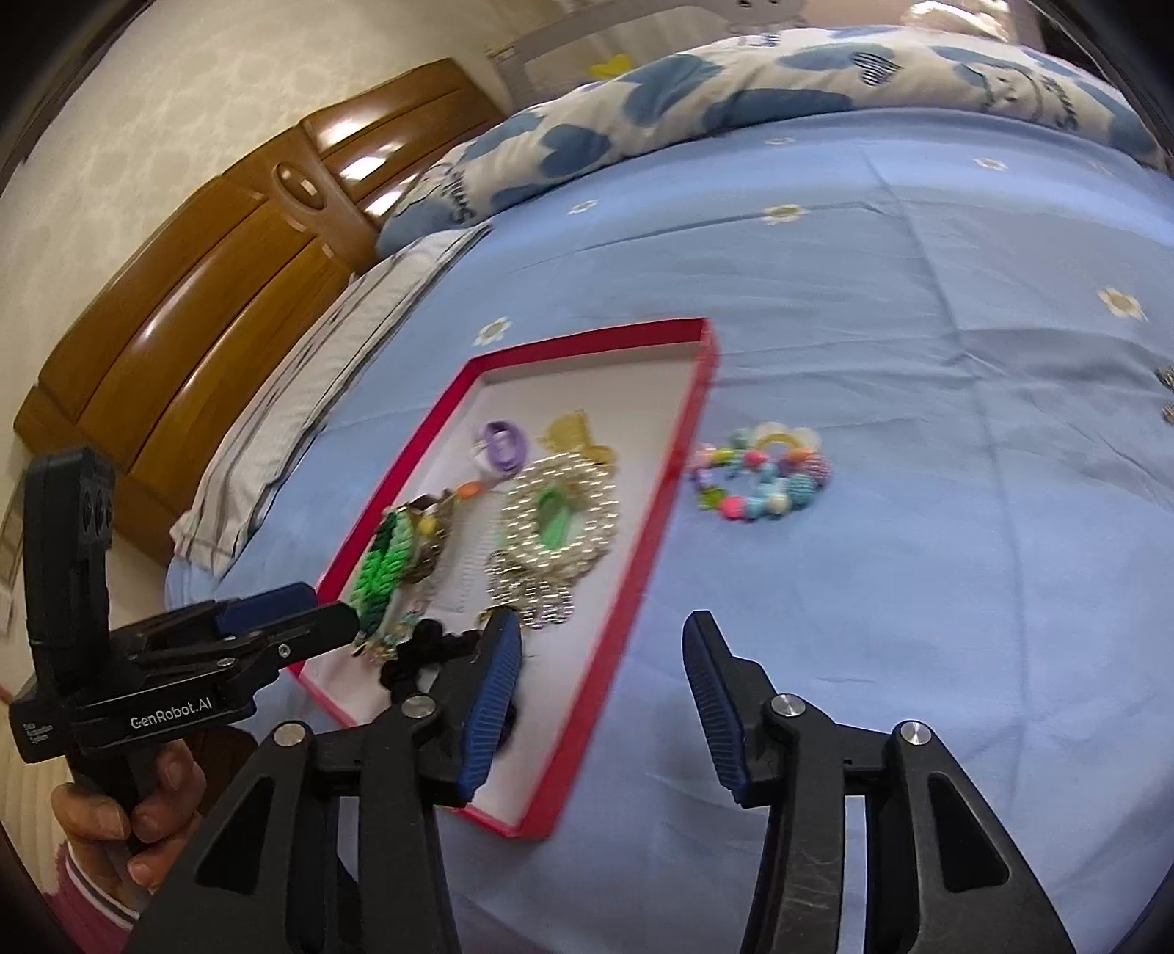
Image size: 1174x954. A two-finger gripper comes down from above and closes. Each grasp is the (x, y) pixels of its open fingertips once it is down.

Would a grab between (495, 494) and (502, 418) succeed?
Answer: Yes

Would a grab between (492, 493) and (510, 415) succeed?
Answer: Yes

